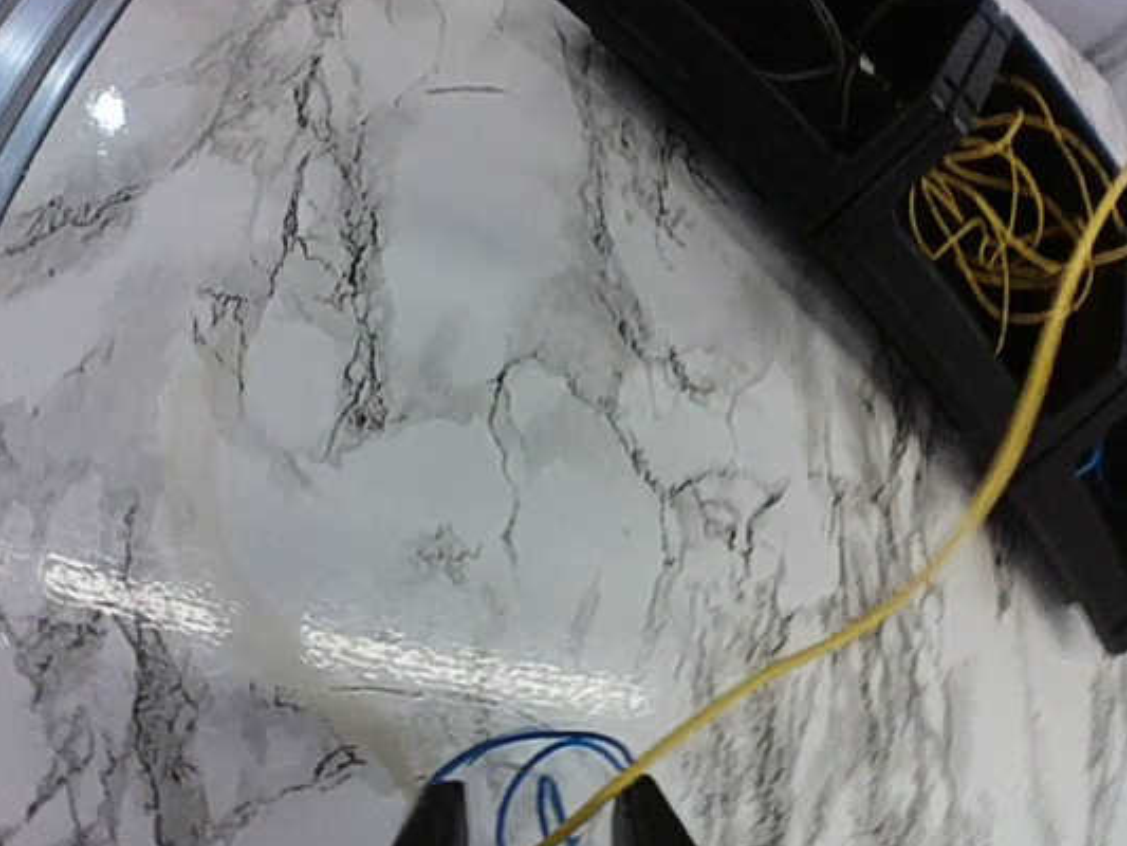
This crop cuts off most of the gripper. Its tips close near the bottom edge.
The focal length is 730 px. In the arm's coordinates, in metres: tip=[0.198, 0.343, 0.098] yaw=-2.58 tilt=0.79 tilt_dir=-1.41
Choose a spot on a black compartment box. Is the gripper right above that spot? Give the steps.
Black compartment box: at (810, 140)
Where the gripper would land: (413, 731)
Error right in the picture ≈ 0.112 m
Error up in the picture ≈ 0.174 m
Picture right, in the arm's axes = (cos(yaw), sin(yaw)) = (cos(-2.58), sin(-2.58)) = (-0.846, -0.533)
Picture up, in the arm's axes = (-sin(yaw), cos(yaw)) = (0.533, -0.846)
Move = error right × picture right + error up × picture up = 0.112 × (-0.846, -0.533) + 0.174 × (0.533, -0.846) = (-0.002, -0.207) m
Target = tip + move = (0.198, 0.343) + (-0.002, -0.207) = (0.196, 0.136) m
Length of the move = √((-0.002)² + (-0.207)²) = 0.207 m
Lined up (within 0.02 m)? 0.207 ≥ 0.02, so no
